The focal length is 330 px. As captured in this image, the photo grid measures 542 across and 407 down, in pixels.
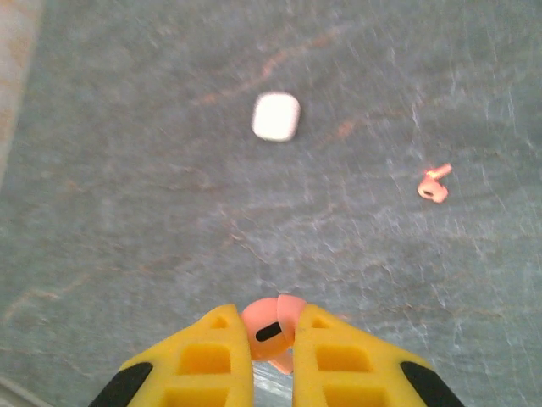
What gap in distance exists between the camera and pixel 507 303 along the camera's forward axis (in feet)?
0.783

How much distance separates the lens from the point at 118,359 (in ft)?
1.225

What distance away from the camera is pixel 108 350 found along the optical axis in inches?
15.04

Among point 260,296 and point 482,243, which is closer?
point 482,243

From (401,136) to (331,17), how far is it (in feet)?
0.480

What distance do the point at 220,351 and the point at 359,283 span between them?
23.0 centimetres

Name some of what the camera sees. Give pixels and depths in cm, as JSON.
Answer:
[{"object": "white case", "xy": [276, 116], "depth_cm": 31.7}, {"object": "coral-pink earbud", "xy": [273, 326], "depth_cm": 8.6}]

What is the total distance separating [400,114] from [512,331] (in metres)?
0.188

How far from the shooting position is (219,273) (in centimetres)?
33.8

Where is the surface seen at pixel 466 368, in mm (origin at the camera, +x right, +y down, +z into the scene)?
(142, 124, 243)

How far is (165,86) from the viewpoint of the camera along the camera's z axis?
1.342 ft

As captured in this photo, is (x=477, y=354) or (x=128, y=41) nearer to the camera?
(x=477, y=354)

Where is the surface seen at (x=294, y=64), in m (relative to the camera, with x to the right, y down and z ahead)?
(0.020, -0.141, 0.341)

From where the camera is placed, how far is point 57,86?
50.2cm

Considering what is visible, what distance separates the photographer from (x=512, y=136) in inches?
9.98

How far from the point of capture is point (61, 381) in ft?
1.327

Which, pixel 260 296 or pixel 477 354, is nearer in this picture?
pixel 477 354

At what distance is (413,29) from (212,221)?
266 mm
